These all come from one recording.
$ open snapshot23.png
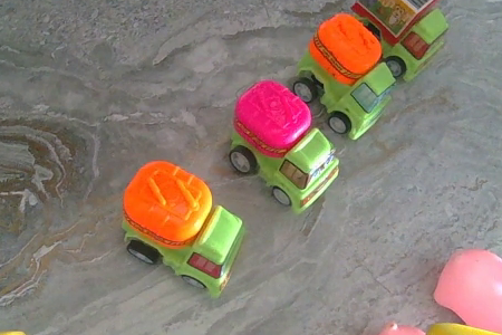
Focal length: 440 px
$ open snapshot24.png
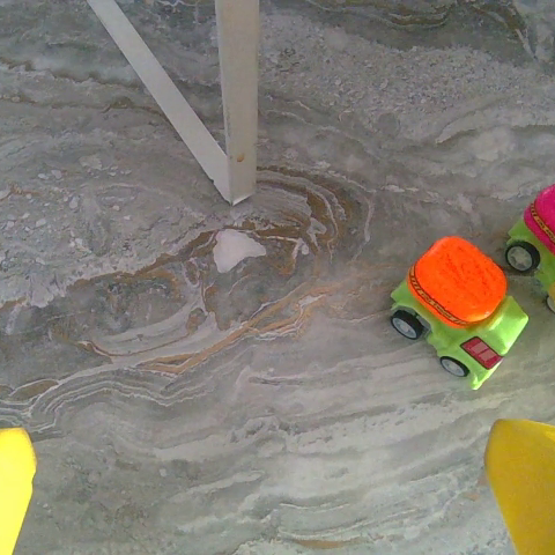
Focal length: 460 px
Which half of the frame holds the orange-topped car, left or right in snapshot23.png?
left
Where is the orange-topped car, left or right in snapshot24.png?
right
